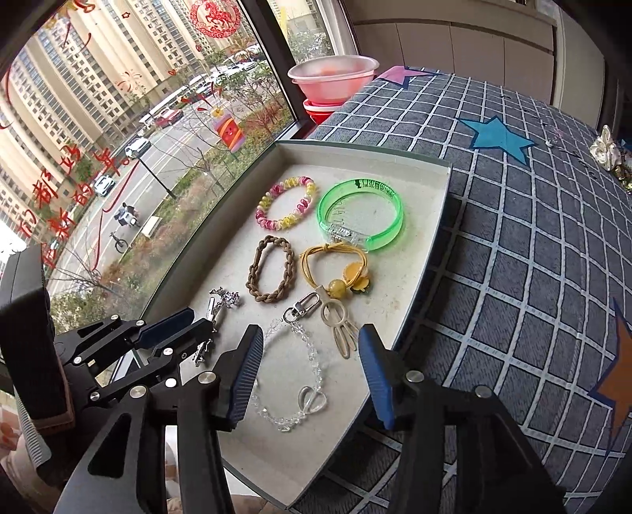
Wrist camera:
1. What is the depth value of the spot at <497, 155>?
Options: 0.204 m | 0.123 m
0.204 m
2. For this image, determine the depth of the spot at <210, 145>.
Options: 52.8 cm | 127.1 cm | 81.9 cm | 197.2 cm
81.9 cm
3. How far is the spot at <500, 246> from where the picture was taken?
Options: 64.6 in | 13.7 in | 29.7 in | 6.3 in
6.3 in
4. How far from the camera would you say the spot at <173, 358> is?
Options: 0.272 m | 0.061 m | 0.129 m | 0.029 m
0.129 m
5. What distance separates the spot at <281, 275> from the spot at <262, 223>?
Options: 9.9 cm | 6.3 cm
6.3 cm
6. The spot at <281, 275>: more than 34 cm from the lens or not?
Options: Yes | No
No
